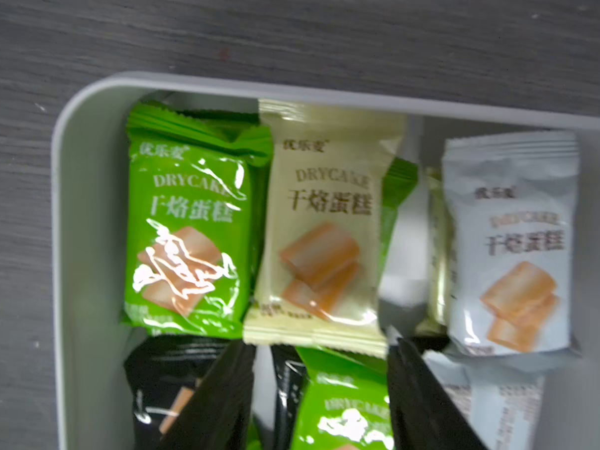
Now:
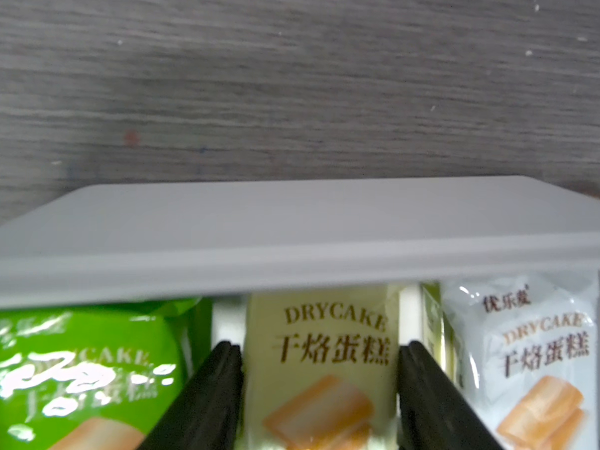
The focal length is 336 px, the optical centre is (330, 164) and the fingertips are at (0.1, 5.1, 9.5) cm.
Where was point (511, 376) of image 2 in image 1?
[495, 254]
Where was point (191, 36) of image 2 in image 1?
out of view
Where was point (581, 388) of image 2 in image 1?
[555, 277]
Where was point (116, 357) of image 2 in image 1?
[210, 186]
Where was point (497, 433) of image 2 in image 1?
[481, 301]
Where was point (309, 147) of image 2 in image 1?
[351, 75]
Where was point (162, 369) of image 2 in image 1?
[237, 203]
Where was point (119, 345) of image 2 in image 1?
[212, 177]
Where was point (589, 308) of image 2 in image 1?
[566, 212]
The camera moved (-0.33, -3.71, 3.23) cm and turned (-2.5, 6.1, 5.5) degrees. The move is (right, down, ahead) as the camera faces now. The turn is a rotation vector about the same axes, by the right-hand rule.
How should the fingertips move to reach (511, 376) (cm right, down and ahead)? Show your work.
In image 1: (495, 254)
Lens distortion: small
With the camera's turn undone = (495, 254) rotated by (2.5, -6.1, -5.5) degrees = (458, 221)
Shift in y = 221 - 376 = -155 px
Pixels from centre = 221 - 164 = 57 px
Depth = (focal length × move down - pixels from centre × move ahead) / shift = (336 × (-3.71) - 57 × 3.23) / (-155) = (-1246.56 - 184.11) / (-155) = -1430.67 / (-155) = 9.2 cm
Right of the camera ≈ 5.0 cm
Down from the camera ≈ 5.4 cm
From the fingertips = (right, down, depth) - fingertips = (5.0, 5.4, 9.2) - (0.1, 5.1, 9.5) = (4.9, 0.3, -0.3) cm
Would the fingertips close on that exact spot? maybe
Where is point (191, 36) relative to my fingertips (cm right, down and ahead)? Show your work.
In image 1: out of view, so can't triangulate
Depth by eye ≈ 10.1 cm
Right of the camera ≈ -4.2 cm
Down from the camera ≈ -3.6 cm
From the fingertips = (right, down, depth) - fingertips = (-4.2, -3.6, 10.1) - (0.1, 5.1, 9.5) = (-4.3, -8.7, 0.6) cm
Would the fingertips close on that exact spot? no
